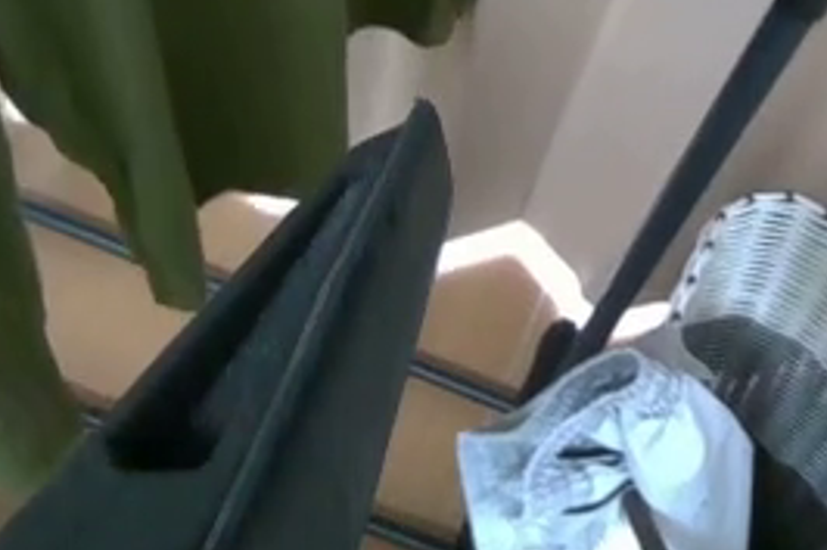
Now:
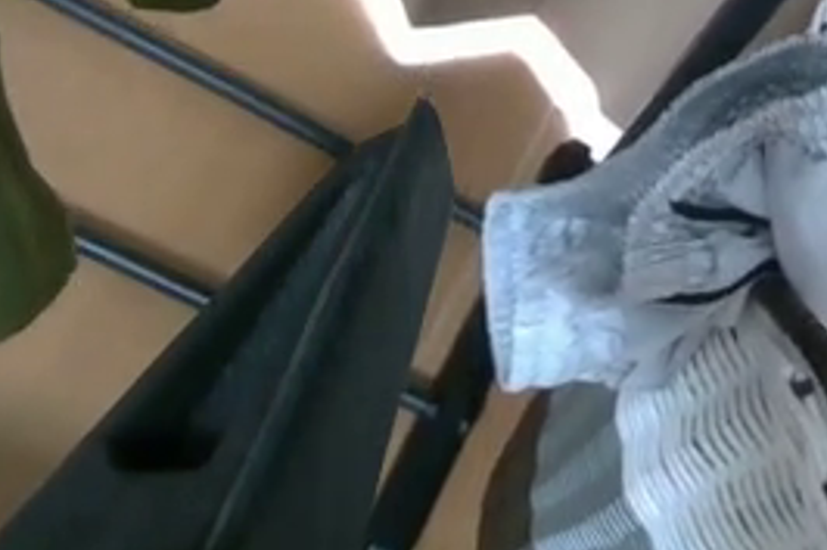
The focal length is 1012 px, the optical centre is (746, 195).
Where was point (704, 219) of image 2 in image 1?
[582, 457]
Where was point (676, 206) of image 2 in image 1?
[559, 455]
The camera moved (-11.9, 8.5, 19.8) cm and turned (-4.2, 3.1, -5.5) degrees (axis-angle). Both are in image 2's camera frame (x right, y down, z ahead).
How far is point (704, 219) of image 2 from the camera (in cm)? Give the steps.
Match in image 1: (582, 457)
Lens distortion: small
Without the rotation = (582, 457) rotated by (4.2, -3.1, 5.5) degrees = (508, 362)
Shift in x = 508 - 704 = -196 px
Pixels from centre = 508 - 746 = -238 px
Depth = (focal length * move right - pixels from centre * move ahead) / shift = (1012 * (-11.9) - (-238) * 19.8) / (-196) = (-12042.8 - (-4712.4)) / (-196) = -7330.4 / (-196) = 37.4 cm
